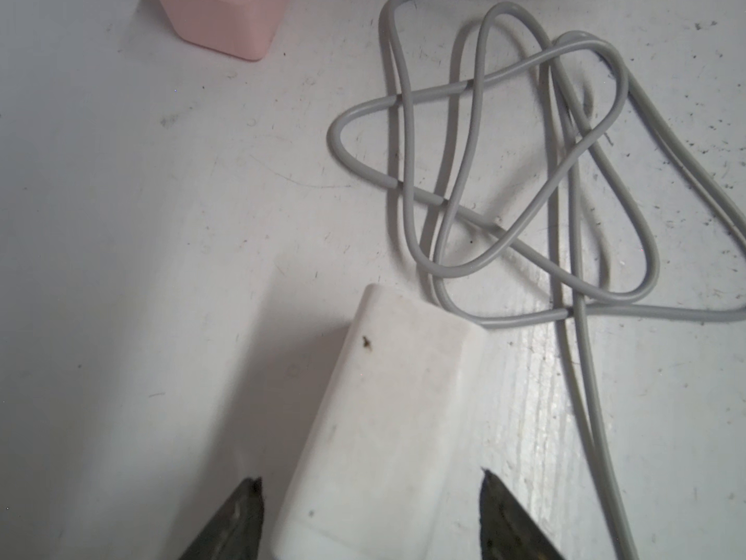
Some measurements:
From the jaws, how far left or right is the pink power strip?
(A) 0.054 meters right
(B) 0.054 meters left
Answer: (B) 0.054 meters left
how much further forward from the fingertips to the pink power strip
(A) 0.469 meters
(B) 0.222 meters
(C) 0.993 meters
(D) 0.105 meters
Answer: (D) 0.105 meters
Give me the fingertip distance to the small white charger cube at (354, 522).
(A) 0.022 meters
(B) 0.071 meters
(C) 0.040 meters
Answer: (A) 0.022 meters
